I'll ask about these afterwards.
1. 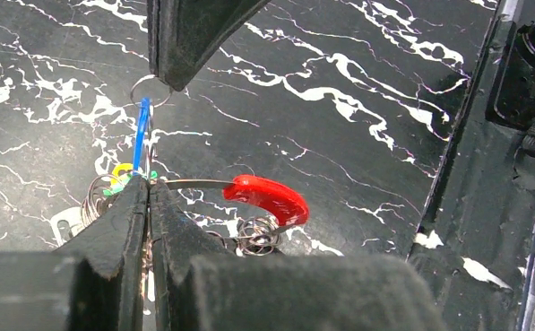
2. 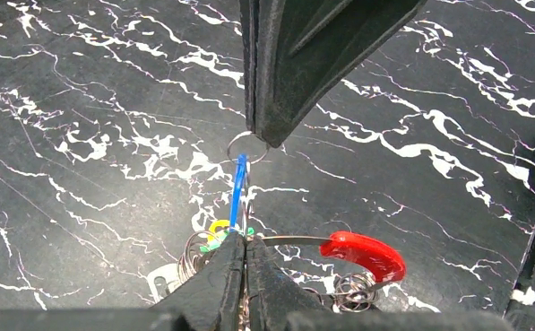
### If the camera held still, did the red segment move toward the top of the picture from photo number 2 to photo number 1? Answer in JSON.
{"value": "yes"}

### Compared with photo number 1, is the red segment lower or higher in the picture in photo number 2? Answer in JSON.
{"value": "lower"}

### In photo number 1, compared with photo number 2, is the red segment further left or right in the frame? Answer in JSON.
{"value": "left"}

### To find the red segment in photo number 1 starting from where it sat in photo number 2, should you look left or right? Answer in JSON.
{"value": "left"}

